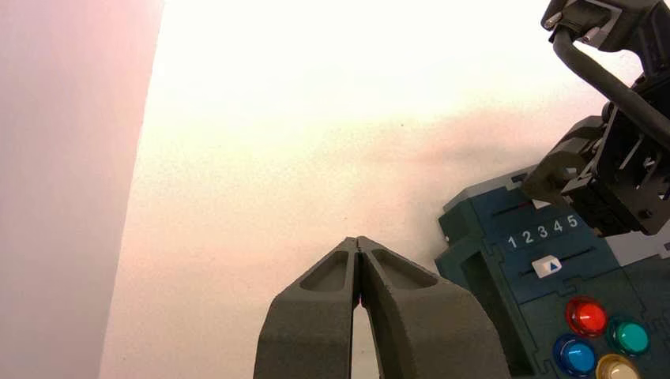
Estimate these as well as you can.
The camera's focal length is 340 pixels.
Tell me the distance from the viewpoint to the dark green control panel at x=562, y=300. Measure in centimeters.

The distance from the camera to the dark green control panel at x=562, y=300 is 28.9 cm.

